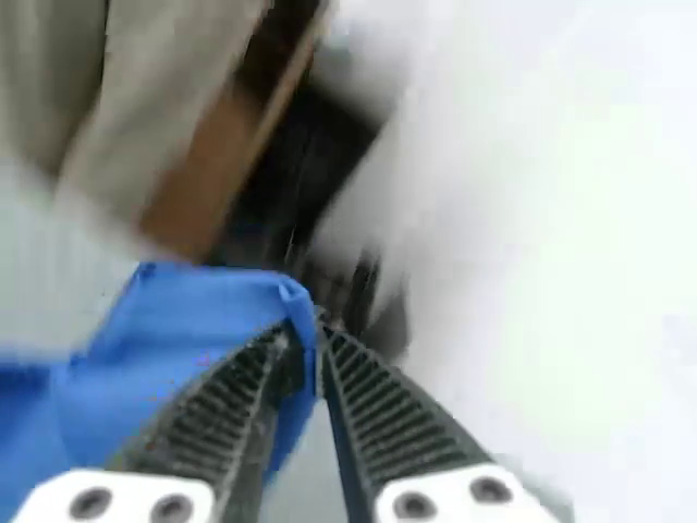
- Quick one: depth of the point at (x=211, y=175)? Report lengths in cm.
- Roughly 108.4cm
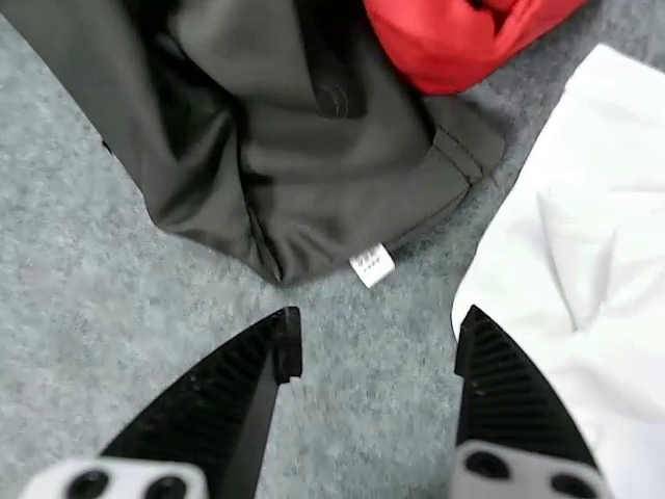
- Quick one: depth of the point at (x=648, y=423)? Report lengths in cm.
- Roughly 20.9cm
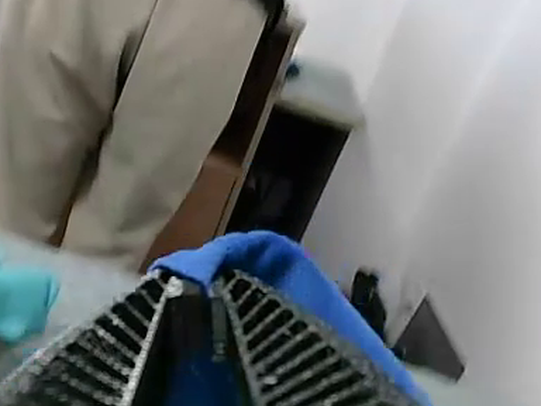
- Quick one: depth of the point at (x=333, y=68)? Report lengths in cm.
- Roughly 178.2cm
